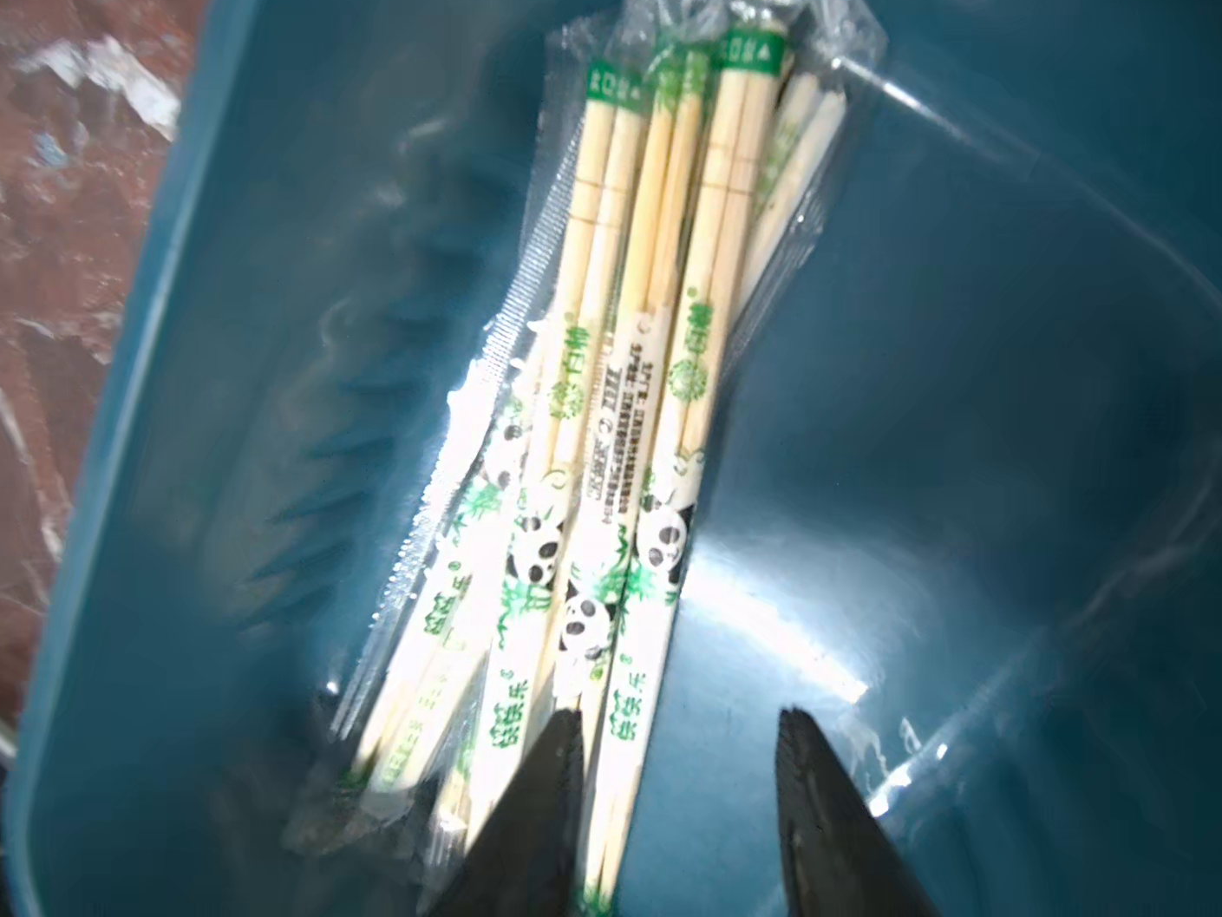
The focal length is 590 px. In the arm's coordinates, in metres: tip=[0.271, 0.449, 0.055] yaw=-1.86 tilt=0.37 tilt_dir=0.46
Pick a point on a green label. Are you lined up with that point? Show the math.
Green label: at (754, 51)
Going straight down, the gripper lands at: (723, 605)
Error right in the picture ~ 0.006 m
Error up in the picture ~ 0.102 m
Picture right, in the arm's axes = (cos(yaw), sin(yaw)) = (cos(-1.86), sin(-1.86)) = (-0.285, -0.958)
Picture up, in the arm's axes = (-sin(yaw), cos(yaw)) = (0.958, -0.285)
Move = error right * picture right + error up * picture up = 0.006 * (-0.285, -0.958) + 0.102 * (0.958, -0.285) = (0.096, -0.035) m
Goal = tip + move = (0.271, 0.449) + (0.096, -0.035) = (0.367, 0.414) m
Distance to move = sqrt(0.096**2 + (-0.035)**2) = 0.102 m
Lined up (within 0.02 m)? 0.102 >= 0.02, so no
